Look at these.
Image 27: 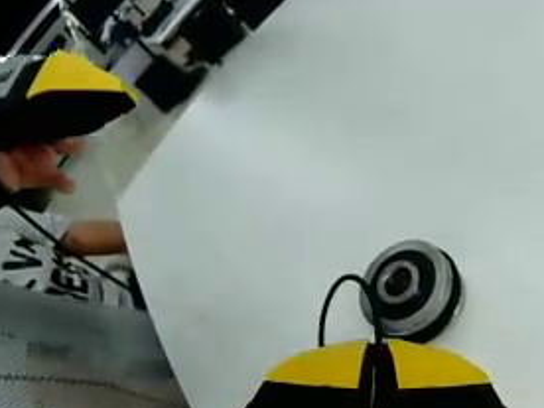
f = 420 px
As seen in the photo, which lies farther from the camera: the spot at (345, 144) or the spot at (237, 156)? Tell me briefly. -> The spot at (237, 156) lies farther out.
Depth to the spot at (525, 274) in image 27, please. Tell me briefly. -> I'd say 143mm.
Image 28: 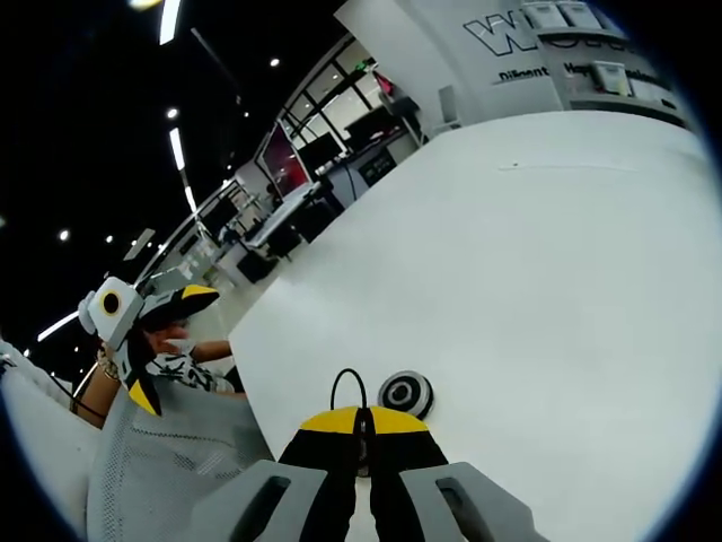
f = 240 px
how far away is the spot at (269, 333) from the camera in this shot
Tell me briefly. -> 402mm from the camera.
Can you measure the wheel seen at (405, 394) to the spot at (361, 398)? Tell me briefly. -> Roughly 57mm.
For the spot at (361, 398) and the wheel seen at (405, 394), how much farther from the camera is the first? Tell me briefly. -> It's 40mm deeper.
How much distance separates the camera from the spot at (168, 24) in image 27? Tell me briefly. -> It's about 623mm away.
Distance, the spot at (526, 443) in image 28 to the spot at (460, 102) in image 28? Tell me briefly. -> They're about 2169mm apart.
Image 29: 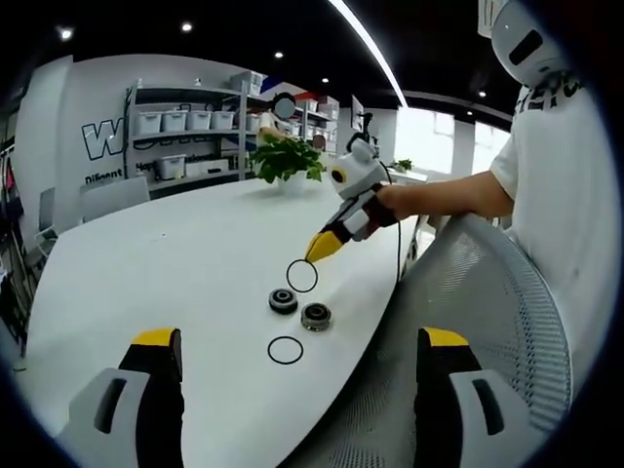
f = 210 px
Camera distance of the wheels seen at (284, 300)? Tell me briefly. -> Estimated at 287mm.
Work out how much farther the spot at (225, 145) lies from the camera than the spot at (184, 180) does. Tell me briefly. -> Something like 717mm.
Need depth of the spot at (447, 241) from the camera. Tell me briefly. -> Roughly 288mm.
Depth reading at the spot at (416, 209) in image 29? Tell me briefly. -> It's roughly 310mm from the lens.
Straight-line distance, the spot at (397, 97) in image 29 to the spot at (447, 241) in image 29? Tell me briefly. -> Just about 5937mm.
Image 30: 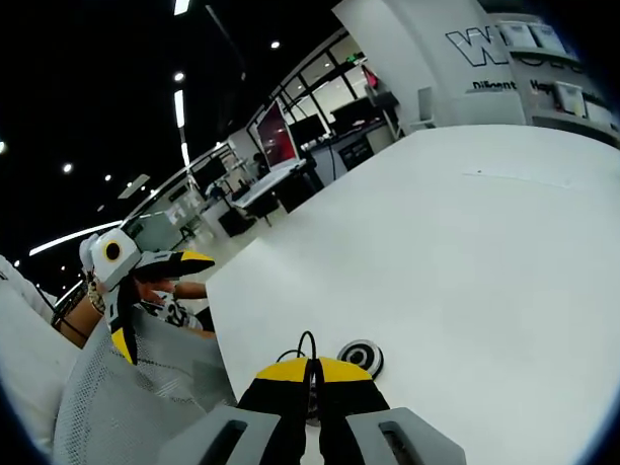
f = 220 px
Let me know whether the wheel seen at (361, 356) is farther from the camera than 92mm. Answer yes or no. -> Yes
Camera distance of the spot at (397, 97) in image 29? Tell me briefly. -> 4268mm, roughly.
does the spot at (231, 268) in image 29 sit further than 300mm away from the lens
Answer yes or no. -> Yes
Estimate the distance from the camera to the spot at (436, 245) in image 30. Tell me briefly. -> Roughly 255mm from the viewpoint.
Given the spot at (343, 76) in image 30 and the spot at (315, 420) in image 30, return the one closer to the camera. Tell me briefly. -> The spot at (315, 420) in image 30 is nearer.
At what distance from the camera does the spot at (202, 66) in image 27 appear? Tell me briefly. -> The camera is 3399mm from the spot at (202, 66) in image 27.
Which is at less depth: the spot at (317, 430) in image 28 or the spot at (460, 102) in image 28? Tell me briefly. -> The spot at (317, 430) in image 28 sits closer.
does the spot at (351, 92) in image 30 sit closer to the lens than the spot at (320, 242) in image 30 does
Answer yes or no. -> No
